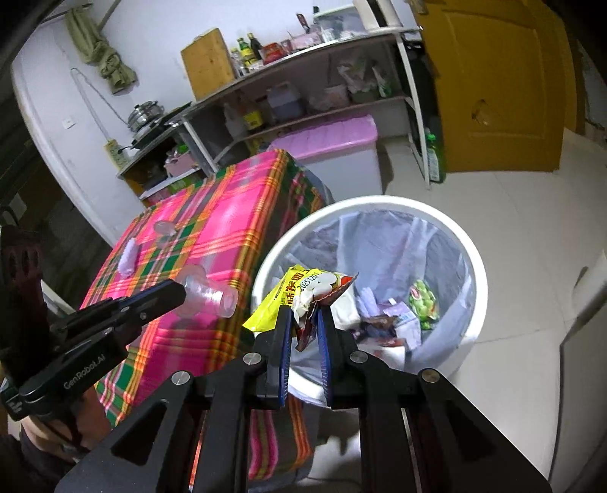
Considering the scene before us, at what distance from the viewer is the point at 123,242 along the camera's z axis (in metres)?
0.557

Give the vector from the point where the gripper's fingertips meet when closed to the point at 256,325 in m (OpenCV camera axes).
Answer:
(-0.028, 0.006, 0.005)

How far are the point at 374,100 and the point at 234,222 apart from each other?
1.023m

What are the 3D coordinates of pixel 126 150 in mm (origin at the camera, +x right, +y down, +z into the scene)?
(-1238, -738, 1179)

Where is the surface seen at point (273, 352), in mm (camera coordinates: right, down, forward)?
(-11, 37, 83)

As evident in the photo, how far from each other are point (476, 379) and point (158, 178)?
184.4cm

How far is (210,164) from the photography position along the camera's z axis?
108.3 centimetres

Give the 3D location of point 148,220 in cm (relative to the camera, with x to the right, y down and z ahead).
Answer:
(-43.4, -9.7, 55.4)

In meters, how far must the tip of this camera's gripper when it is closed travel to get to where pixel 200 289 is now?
0.094

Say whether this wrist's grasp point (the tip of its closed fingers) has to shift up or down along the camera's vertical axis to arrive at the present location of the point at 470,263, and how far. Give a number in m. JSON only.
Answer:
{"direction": "up", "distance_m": 0.028}

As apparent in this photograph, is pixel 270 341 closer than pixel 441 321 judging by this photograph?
Yes

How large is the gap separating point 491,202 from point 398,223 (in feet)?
2.819

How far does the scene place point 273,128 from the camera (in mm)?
1135

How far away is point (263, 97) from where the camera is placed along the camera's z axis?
3.497ft

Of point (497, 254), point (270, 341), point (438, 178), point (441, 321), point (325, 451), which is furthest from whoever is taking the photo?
point (438, 178)

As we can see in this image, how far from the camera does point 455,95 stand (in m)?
0.654

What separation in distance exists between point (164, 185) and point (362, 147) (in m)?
1.178

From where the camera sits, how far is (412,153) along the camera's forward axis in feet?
3.853

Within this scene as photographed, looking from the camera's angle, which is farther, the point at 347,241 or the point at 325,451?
the point at 325,451

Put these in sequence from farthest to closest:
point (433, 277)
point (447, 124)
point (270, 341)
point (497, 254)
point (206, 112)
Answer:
point (206, 112)
point (447, 124)
point (497, 254)
point (433, 277)
point (270, 341)

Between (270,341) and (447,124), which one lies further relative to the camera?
(447,124)

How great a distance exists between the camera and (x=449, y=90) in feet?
2.136

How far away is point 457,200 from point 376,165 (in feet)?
1.305

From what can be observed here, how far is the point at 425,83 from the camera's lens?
728 mm

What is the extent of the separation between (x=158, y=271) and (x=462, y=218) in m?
1.000

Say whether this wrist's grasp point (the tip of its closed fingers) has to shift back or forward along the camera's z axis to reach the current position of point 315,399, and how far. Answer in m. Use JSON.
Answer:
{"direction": "forward", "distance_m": 0.031}

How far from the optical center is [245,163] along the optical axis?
0.487 meters
